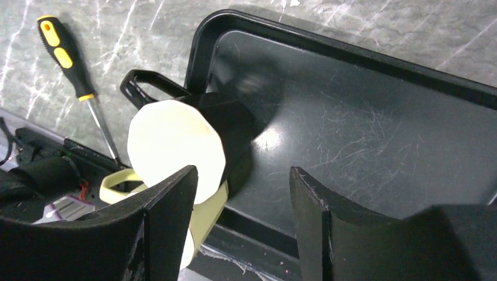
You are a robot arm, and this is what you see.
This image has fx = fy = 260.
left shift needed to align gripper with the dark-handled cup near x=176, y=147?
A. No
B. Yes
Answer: B
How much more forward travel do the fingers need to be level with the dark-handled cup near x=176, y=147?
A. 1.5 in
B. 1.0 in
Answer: A
